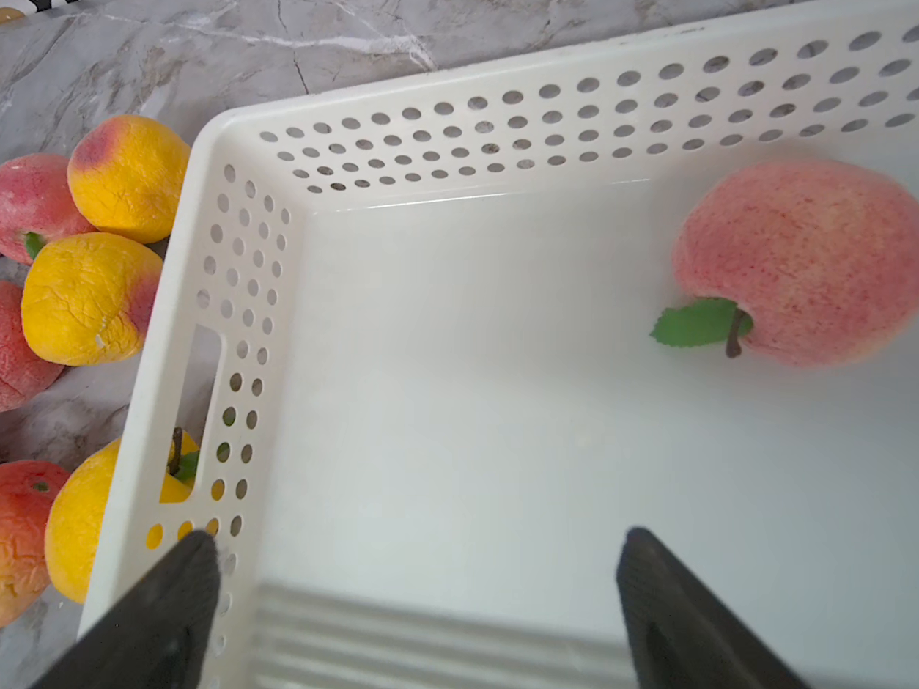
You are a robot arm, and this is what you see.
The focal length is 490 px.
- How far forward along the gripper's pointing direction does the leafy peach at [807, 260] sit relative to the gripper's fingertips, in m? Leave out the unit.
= 0.076
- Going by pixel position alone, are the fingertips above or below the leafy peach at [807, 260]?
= below
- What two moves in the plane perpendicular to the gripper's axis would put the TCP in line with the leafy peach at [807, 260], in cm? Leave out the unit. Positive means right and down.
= (11.8, -2.4)
